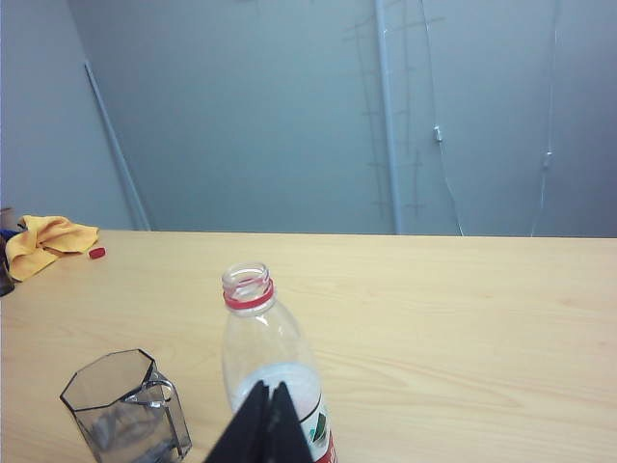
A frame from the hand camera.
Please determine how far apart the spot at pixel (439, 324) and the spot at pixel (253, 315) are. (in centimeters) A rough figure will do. In the real scene, the spot at pixel (439, 324) and the spot at pixel (253, 315) are separated by 35 centimeters, point to point.
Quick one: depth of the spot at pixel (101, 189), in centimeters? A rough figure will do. The camera sees the spot at pixel (101, 189) at a depth of 249 centimeters.
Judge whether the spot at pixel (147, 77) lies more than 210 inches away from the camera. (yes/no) no
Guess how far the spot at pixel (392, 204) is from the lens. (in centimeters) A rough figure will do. Seen from the camera, the spot at pixel (392, 204) lies at a depth of 203 centimeters.
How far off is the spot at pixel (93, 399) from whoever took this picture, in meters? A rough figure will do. Seen from the camera, the spot at pixel (93, 399) lies at a depth of 0.40 meters.
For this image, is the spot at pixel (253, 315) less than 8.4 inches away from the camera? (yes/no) no
